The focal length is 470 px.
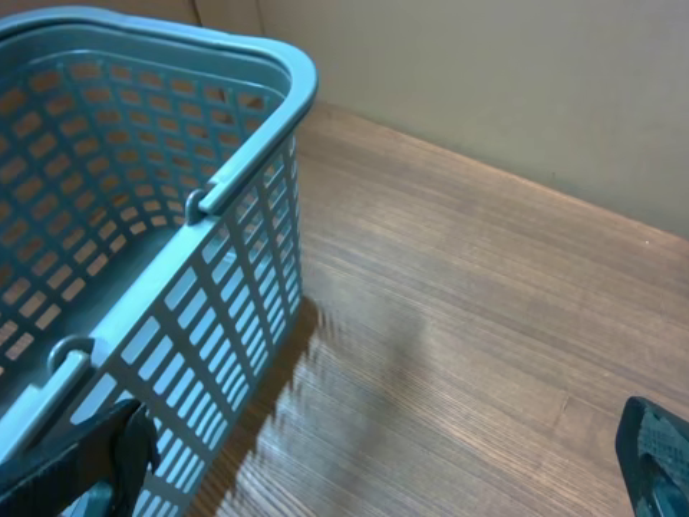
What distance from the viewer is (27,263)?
0.47 meters

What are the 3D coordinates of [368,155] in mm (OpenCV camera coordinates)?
(38, -156, 710)

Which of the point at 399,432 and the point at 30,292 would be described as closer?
the point at 399,432

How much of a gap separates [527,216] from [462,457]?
0.33m

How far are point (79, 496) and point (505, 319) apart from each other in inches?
19.26

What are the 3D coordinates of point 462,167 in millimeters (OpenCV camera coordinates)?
(176, -135, 677)

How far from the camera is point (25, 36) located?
41.6 cm

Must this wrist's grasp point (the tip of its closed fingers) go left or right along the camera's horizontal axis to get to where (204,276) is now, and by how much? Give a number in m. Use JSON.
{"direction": "left", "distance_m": 0.093}

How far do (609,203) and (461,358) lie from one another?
1.075 ft

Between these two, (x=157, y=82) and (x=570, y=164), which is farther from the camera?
(x=570, y=164)

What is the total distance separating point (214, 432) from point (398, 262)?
287 millimetres

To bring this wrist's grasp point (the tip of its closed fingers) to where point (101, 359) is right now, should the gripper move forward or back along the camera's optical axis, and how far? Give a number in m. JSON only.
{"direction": "forward", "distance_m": 0.113}

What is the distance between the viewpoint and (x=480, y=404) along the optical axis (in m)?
0.45

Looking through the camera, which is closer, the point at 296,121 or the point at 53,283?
the point at 296,121

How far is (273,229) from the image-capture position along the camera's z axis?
370mm

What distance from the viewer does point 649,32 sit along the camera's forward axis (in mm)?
454

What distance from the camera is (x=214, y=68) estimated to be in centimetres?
38.9

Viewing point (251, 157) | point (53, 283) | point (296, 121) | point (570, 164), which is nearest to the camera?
point (251, 157)

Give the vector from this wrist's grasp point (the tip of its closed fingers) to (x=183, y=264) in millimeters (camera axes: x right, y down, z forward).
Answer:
(-88, -31, 145)

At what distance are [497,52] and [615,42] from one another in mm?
137

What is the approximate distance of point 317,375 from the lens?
0.49 m

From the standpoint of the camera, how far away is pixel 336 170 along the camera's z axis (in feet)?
2.28

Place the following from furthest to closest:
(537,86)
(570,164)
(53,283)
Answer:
(570,164)
(537,86)
(53,283)

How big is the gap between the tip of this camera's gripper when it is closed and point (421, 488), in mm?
366

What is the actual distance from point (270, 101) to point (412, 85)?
35.9 cm

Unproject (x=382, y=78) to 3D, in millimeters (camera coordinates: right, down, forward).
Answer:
(59, -273, 701)

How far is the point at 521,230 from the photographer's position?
59.1cm
